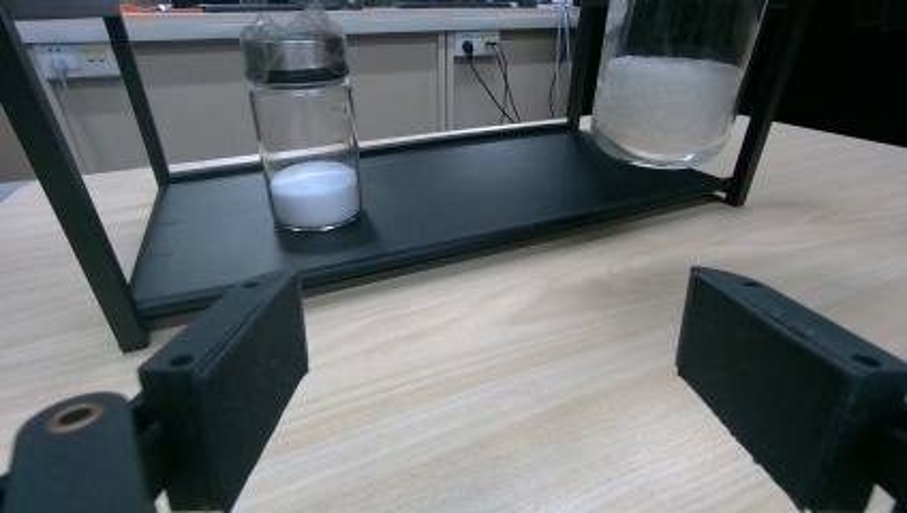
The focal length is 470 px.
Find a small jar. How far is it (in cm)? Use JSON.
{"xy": [304, 95], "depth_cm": 24.4}
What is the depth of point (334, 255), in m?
0.26
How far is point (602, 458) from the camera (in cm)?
15.2
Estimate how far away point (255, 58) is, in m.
0.24
